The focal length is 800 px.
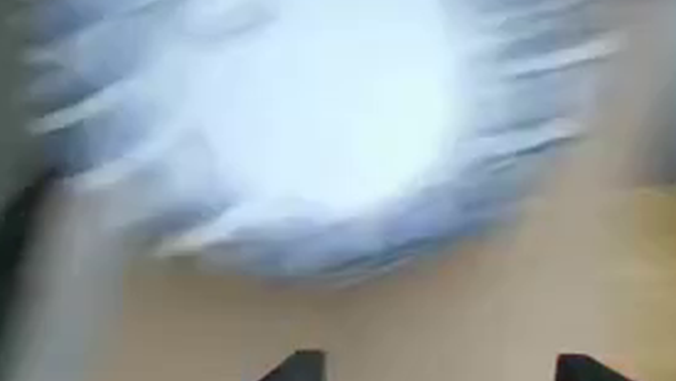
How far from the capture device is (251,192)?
0.286 m

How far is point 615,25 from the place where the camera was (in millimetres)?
543

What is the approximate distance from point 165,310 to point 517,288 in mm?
202

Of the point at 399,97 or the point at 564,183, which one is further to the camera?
the point at 564,183

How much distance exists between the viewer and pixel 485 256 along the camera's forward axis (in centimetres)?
46.9

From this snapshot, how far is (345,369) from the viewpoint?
0.431 metres

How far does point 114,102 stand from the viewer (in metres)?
0.298

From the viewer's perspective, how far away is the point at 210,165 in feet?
0.955

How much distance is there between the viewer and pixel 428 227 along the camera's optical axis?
273 mm

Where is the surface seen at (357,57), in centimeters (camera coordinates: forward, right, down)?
(31.1, 0.8, -5.0)

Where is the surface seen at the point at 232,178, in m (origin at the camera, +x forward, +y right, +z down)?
(0.289, -0.038, -0.004)

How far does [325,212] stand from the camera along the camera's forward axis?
282 millimetres

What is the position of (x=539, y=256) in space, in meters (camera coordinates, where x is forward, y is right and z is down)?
(0.471, 0.120, 0.040)

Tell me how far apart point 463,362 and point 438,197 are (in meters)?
0.188

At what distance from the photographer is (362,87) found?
30.5 centimetres

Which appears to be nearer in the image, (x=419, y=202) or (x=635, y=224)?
(x=419, y=202)

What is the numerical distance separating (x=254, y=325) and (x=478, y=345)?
4.97 inches

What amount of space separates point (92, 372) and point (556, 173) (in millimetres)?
298

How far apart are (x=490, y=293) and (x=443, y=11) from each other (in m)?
0.198

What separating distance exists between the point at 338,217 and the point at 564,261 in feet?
0.769

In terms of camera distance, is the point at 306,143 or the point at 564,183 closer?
the point at 306,143
